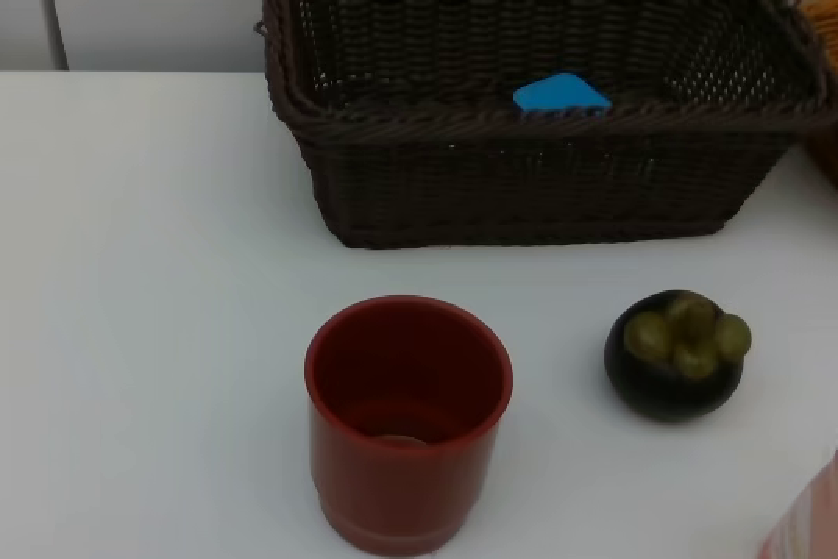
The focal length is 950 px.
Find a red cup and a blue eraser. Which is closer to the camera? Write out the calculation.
Red cup: at (408, 422), depth ≈ 46.1 cm
Blue eraser: at (561, 94), depth ≈ 60.4 cm
Depths: 46.1 < 60.4
Answer: red cup
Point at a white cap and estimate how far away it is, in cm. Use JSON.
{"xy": [802, 539], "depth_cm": 39.2}
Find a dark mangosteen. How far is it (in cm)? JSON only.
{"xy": [676, 356], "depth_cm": 45.2}
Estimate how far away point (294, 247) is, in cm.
56.6
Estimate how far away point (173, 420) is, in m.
0.480
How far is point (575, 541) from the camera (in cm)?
44.1
